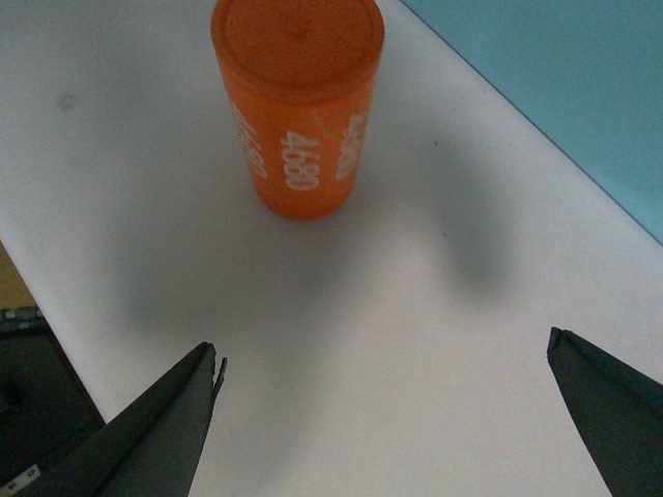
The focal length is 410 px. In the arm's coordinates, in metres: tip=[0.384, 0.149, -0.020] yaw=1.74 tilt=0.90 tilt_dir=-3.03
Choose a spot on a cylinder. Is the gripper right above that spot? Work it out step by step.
Cylinder: at (298, 104)
Going straight down, the gripper lands at: (338, 371)
Offset right in the image ≈ -0.018 m
Offset up in the image ≈ 0.059 m
Image right, in the arm's axes = (cos(yaw), sin(yaw)) = (cos(1.74), sin(1.74)) = (-0.168, 0.986)
Image up, in the arm's axes = (-sin(yaw), cos(yaw)) = (-0.986, -0.168)
Move = offset right × image right + offset up × image up = -0.018 × (-0.168, 0.986) + 0.059 × (-0.986, -0.168) = (-0.055, -0.028) m
Goal = tip + move = (0.384, 0.149) + (-0.055, -0.028) = (0.329, 0.121) m
Length of the move = √((-0.055)² + (-0.028)²) = 0.062 m
Lined up (within 0.02 m)? 0.062 ≥ 0.02, so no
